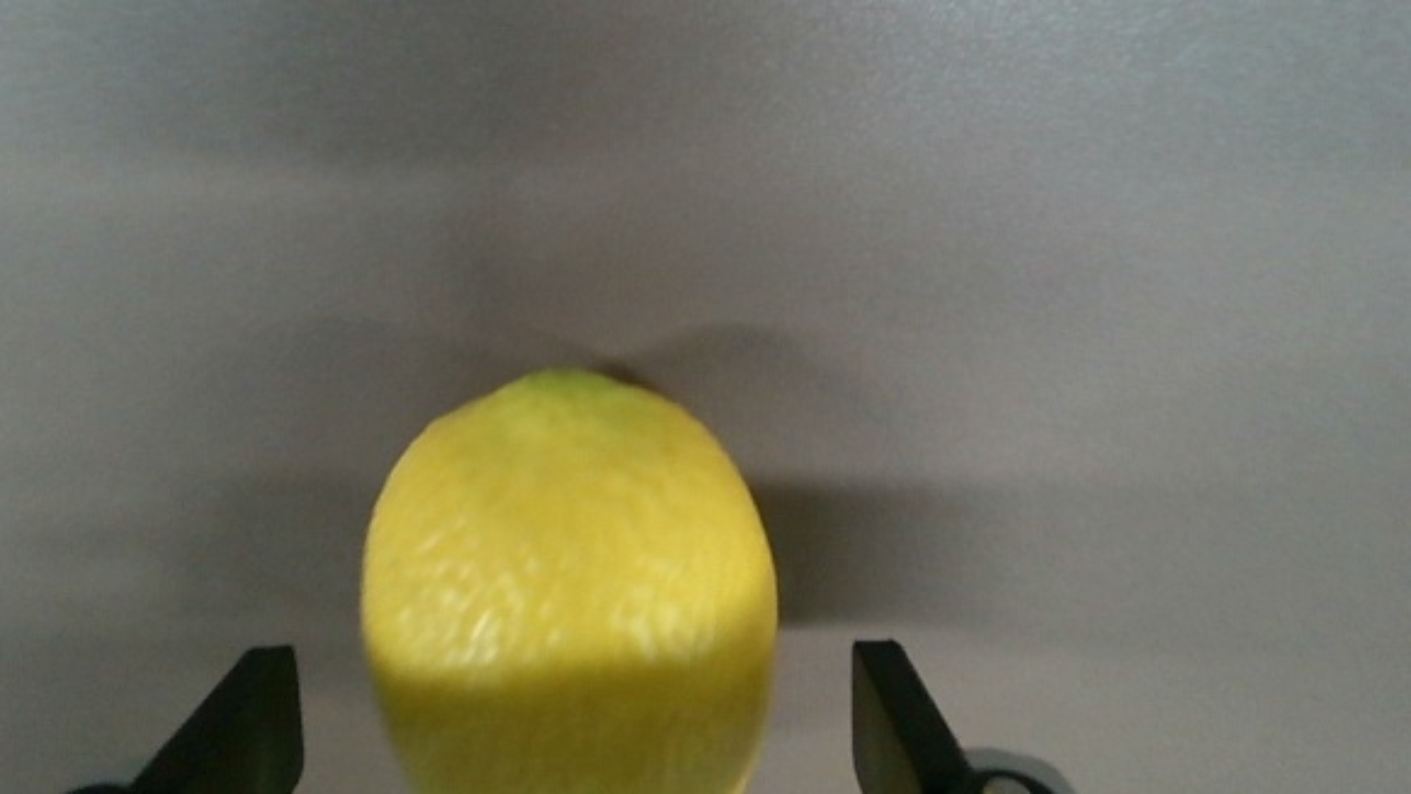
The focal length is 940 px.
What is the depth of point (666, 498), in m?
0.135
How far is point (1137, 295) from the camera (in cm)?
15.6
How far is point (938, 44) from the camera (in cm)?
14.5
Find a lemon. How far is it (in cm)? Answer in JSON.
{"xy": [571, 566], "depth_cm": 12.7}
